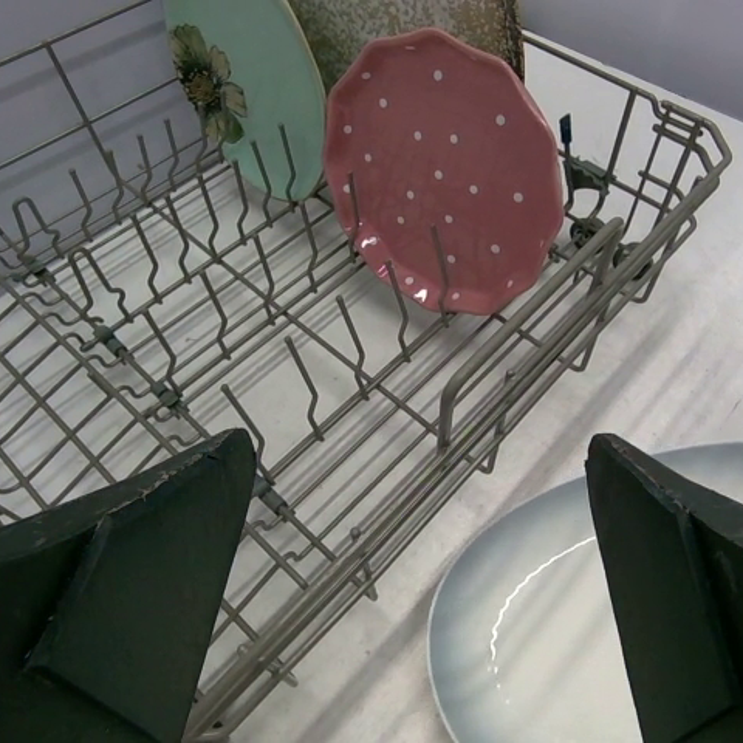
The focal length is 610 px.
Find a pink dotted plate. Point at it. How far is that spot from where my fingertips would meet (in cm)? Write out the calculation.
Where the fingertips would meet: pixel (416, 445), depth ≈ 14.9 cm
Pink dotted plate: pixel (451, 186), depth ≈ 42.5 cm
Forward = object depth − fingertip depth = 42.5 − 14.9 = 27.6 cm
Right of the fingertips ≈ 1.4 cm
Down from the fingertips ≈ -15.0 cm
Total distance = √(forward² + right² + down²) = √(27.6² + 1.4² + (-15.0)²) = 31.4 cm
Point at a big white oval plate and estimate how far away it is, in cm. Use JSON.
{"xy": [536, 627], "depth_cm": 37.8}
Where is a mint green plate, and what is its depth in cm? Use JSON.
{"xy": [242, 78], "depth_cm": 49.9}
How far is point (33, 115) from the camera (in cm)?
48.0
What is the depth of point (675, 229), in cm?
38.0
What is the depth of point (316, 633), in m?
0.37
